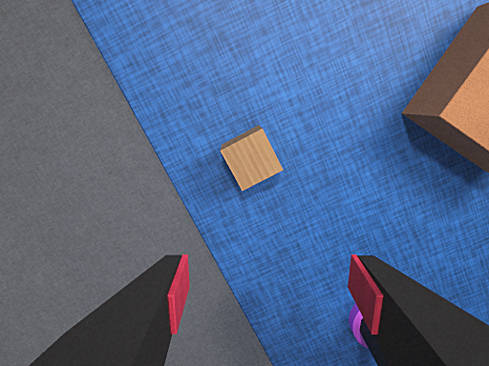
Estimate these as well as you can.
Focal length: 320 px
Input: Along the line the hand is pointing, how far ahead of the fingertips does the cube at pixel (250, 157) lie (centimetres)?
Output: Close to 23.9 centimetres.
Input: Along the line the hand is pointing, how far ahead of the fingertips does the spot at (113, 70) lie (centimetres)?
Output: Close to 29.0 centimetres.
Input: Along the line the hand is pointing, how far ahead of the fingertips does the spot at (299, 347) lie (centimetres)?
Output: Close to 28.3 centimetres.
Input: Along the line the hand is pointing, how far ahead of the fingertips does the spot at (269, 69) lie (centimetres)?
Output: Close to 29.8 centimetres.
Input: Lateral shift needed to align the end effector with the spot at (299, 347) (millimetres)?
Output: Roughly 74 millimetres right for the spot at (299, 347).
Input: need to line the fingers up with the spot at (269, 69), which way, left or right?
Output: Right, that's it.
